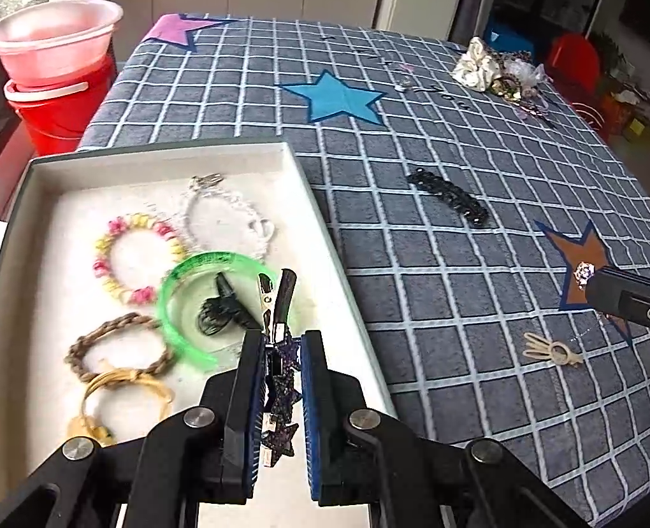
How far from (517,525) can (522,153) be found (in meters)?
0.47

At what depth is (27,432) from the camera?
15.4 cm

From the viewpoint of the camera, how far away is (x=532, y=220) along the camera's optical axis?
1.142 ft

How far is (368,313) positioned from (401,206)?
11.1 centimetres

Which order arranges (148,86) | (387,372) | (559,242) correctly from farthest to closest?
(148,86)
(559,242)
(387,372)

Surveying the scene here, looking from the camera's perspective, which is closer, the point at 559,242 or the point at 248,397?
the point at 248,397

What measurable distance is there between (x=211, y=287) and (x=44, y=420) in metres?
0.13

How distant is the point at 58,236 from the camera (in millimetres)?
234

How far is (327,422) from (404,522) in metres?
0.03

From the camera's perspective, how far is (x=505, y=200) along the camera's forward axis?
1.180 ft

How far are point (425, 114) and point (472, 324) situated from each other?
27.7 centimetres

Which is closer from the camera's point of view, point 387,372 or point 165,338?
point 165,338

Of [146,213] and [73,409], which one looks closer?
[73,409]

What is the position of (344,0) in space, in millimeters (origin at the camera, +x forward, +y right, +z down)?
(1251, 98, -994)

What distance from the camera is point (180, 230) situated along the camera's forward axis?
256 millimetres

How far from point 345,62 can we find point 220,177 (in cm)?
30.5

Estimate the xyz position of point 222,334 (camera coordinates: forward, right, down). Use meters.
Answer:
(0.217, -0.058, 0.041)

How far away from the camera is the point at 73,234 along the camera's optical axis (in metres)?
0.24

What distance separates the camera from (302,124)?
0.37 meters

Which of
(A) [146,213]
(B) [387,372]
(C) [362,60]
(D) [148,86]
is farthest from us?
(C) [362,60]

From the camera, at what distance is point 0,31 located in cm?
63.5

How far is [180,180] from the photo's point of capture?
0.29 metres

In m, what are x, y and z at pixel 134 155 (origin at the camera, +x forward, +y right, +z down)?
(0.264, -0.143, -0.082)
